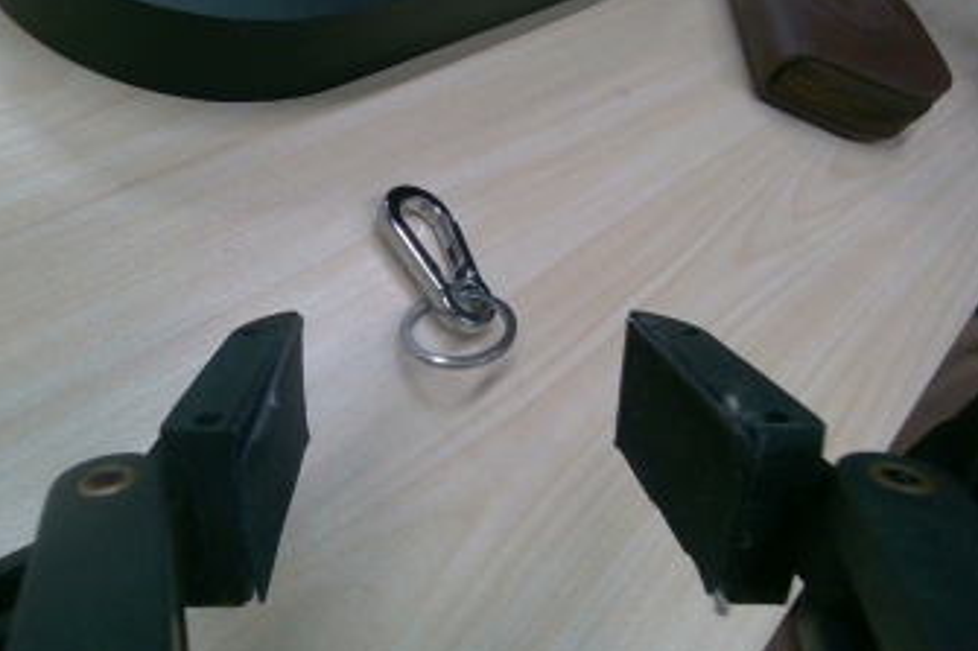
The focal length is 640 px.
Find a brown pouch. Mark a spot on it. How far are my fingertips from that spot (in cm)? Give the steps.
Where the fingertips would meet: pixel (457, 360), depth ≈ 11.4 cm
Brown pouch: pixel (848, 65), depth ≈ 25.4 cm
Forward = object depth − fingertip depth = 25.4 − 11.4 = 14.0 cm
Right of the fingertips ≈ 17.0 cm
Down from the fingertips ≈ -11.0 cm
Straight-line distance = √(forward² + right² + down²) = √(14.0² + 17.0² + (-11.0)²) = 24.6 cm
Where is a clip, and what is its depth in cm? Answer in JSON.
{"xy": [459, 299], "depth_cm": 17.5}
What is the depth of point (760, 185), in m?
0.24
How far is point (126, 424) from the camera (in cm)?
13.9
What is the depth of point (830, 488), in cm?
6.7
